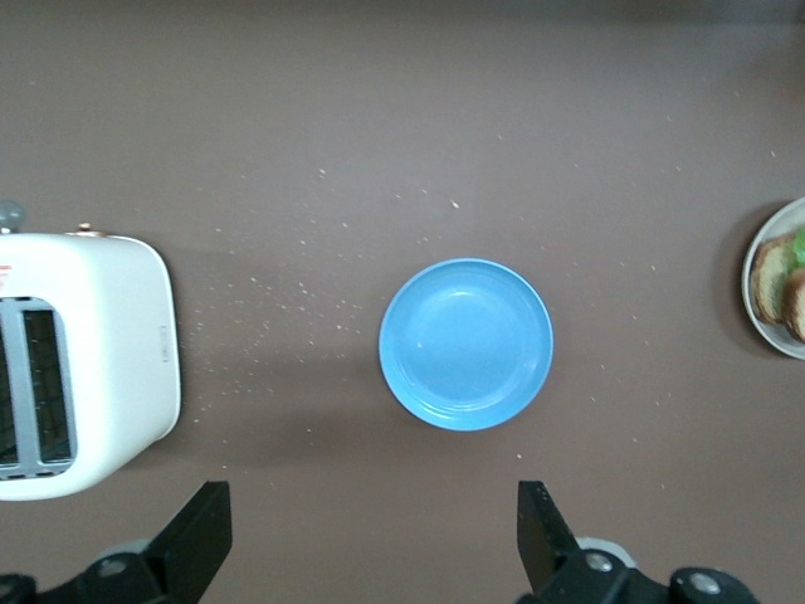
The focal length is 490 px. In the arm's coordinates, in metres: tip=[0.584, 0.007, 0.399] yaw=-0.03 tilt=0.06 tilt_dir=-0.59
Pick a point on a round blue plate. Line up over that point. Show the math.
Round blue plate: pixel (466, 330)
Where the gripper would land: (380, 319)
Error right in the picture ≈ 0.098 m
Error up in the picture ≈ -0.013 m
Picture right, in the arm's axes = (cos(yaw), sin(yaw)) = (cos(-0.03), sin(-0.03)) = (1.000, -0.030)
Picture up, in the arm's axes = (-sin(yaw), cos(yaw)) = (0.030, 1.000)
Move = error right × picture right + error up × picture up = 0.098 × (1.000, -0.030) + (-0.013) × (0.030, 1.000) = (0.098, -0.016) m
Goal = tip + move = (0.584, 0.007) + (0.098, -0.016) = (0.682, -0.009) m
Distance to move = √(0.098² + (-0.016)²) = 0.099 m
Lined up before moving (within 0.02 m)? 0.099 ≥ 0.02, so no
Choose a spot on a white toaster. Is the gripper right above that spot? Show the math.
White toaster: pixel (91, 395)
Where the gripper would land: (380, 319)
Error right in the picture ≈ -0.237 m
Error up in the picture ≈ -0.032 m
Picture right, in the arm's axes = (cos(yaw), sin(yaw)) = (cos(-0.03), sin(-0.03)) = (1.000, -0.030)
Picture up, in the arm's axes = (-sin(yaw), cos(yaw)) = (0.030, 1.000)
Move = error right × picture right + error up × picture up = -0.237 × (1.000, -0.030) + (-0.032) × (0.030, 1.000) = (-0.238, -0.025) m
Goal = tip + move = (0.584, 0.007) + (-0.238, -0.025) = (0.346, -0.018) m
Distance to move = √((-0.238)² + (-0.025)²) = 0.239 m
Lined up (within 0.02 m)? 0.239 ≥ 0.02, so no
